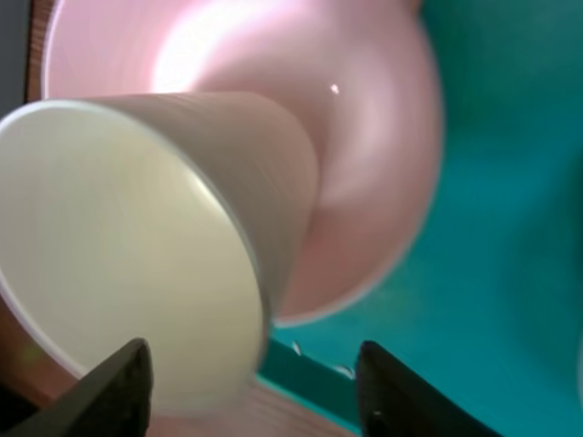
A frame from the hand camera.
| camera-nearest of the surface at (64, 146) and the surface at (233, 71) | The surface at (64, 146). |
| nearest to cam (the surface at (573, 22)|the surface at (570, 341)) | The surface at (573, 22). |
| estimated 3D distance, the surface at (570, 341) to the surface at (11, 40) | 26.1 centimeters. |
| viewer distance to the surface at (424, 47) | 12.9 centimeters. |
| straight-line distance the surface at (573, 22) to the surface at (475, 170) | 4.8 centimeters. |
